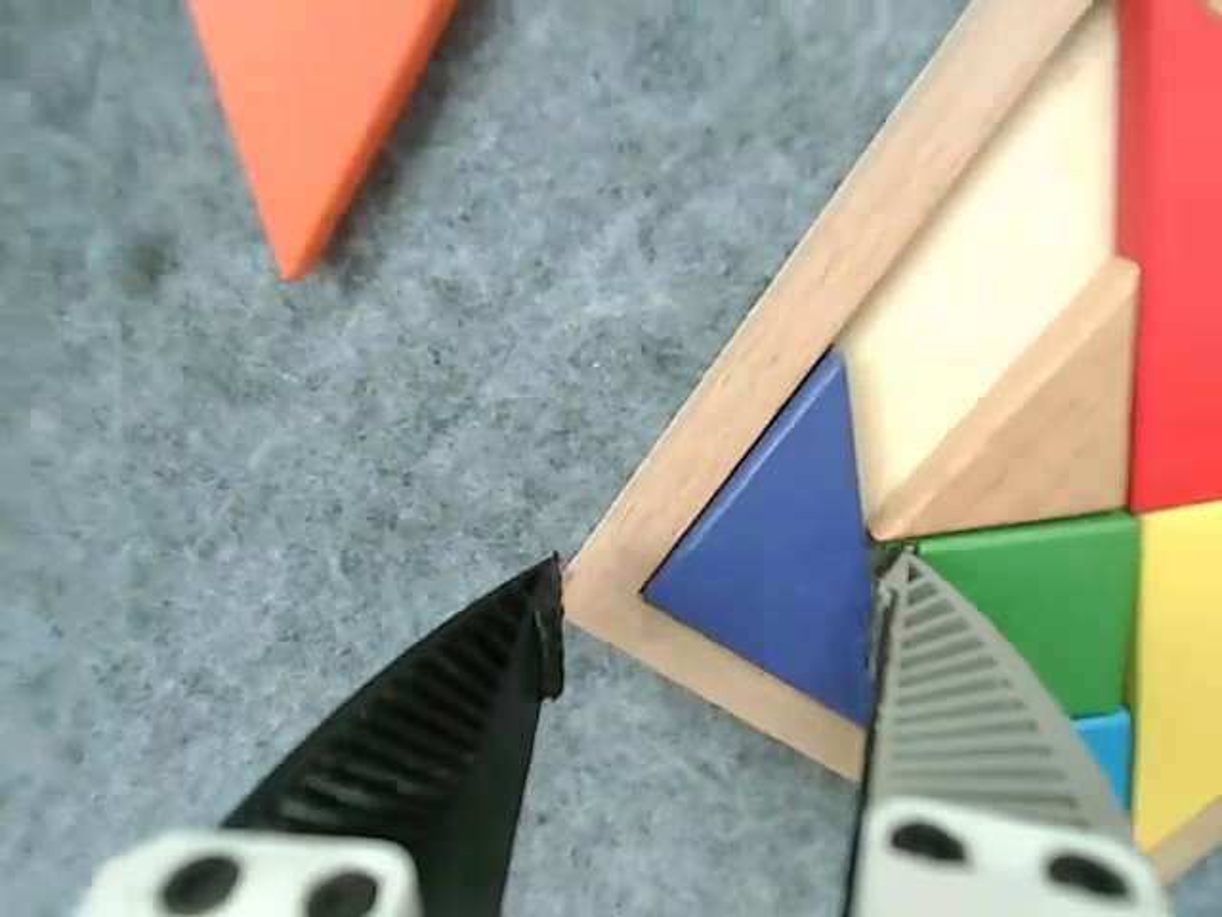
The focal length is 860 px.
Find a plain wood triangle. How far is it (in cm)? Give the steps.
Location: (1037, 449)
Endpoints: (992, 389), (1116, 505)
Size in pixels = sqrt((1116 - 992)^2 + (505 - 389)^2) = 170 px
Actual size: about 2.5 cm
Distance from the camera = focal length * actual size / size in pixels = 860 * 2.5 / 170 = 12.6 cm
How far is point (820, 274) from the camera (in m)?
0.11
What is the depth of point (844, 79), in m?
0.11
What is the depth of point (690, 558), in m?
0.13
